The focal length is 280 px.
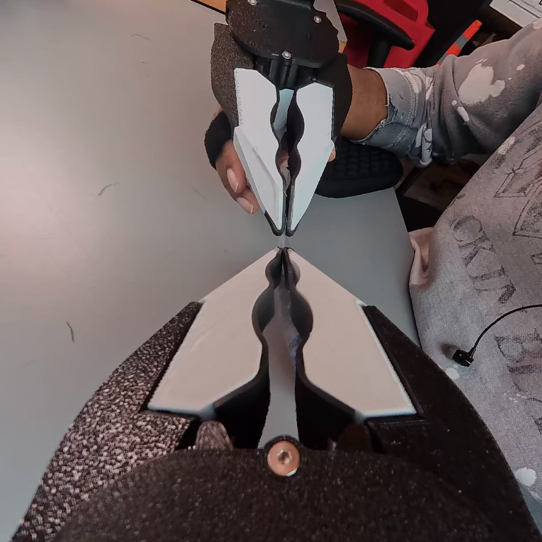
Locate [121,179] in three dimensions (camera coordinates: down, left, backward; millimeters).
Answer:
(-80, 130, -255)

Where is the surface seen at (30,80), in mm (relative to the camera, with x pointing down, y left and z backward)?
(-182, 229, -287)

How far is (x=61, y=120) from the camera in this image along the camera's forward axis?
0.892 feet

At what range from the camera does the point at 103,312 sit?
0.622ft

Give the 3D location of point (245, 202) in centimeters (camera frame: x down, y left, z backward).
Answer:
(-4.8, 1.7, -20.4)

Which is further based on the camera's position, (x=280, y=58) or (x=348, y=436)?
(x=280, y=58)

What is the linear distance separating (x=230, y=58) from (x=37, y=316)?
0.196 metres

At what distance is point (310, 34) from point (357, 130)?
0.561 feet

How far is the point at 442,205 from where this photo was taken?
70.60 inches

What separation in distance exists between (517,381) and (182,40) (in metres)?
0.565

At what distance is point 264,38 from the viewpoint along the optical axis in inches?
6.97

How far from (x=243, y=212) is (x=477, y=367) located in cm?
24.1

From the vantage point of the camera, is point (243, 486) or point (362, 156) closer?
point (243, 486)

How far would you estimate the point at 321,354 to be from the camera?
3.01 inches

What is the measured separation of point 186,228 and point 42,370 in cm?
13.7

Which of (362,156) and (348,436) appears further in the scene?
(362,156)

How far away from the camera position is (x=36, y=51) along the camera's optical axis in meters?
0.314

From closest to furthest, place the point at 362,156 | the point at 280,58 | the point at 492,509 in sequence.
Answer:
1. the point at 492,509
2. the point at 280,58
3. the point at 362,156

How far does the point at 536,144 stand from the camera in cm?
23.3

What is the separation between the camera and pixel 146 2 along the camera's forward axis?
1.488 ft

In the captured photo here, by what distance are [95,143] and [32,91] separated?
0.082 m

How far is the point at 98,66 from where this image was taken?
0.332 meters

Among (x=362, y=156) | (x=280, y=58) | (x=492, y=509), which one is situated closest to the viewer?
(x=492, y=509)
